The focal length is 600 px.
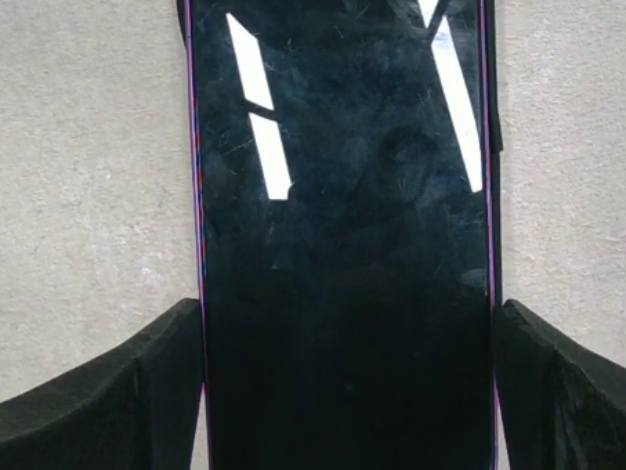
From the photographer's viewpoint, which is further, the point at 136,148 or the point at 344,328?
the point at 136,148

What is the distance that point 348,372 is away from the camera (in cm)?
14.4

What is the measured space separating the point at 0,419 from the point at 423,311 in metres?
0.094

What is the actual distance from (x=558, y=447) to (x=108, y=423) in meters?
0.071

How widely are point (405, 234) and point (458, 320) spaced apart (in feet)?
0.081

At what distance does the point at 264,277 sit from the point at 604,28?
0.368 feet

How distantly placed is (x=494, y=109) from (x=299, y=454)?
102 mm

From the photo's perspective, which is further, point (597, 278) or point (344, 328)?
point (597, 278)

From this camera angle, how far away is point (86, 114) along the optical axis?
6.54 inches

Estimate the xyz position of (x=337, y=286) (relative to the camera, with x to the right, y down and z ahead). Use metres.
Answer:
(0.006, 0.013, 0.144)

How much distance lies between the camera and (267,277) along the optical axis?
144 mm

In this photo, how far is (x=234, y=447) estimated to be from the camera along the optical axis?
0.145 m

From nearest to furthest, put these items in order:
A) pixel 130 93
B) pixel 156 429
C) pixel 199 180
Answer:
1. pixel 156 429
2. pixel 199 180
3. pixel 130 93

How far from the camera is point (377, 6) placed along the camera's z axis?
144 mm

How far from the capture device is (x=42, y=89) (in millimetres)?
165

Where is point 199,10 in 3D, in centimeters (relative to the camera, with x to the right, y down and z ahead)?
(-2.6, -5.3, 14.4)

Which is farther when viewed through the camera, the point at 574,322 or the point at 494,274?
the point at 574,322

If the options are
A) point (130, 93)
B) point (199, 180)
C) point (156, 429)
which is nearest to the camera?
point (156, 429)

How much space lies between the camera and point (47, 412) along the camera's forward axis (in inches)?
3.22

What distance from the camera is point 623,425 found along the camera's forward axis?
7.3 centimetres

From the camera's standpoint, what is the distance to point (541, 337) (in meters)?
0.111

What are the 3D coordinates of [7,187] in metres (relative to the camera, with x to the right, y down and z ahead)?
(-0.084, -0.013, 0.172)

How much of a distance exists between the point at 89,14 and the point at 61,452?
4.81 inches
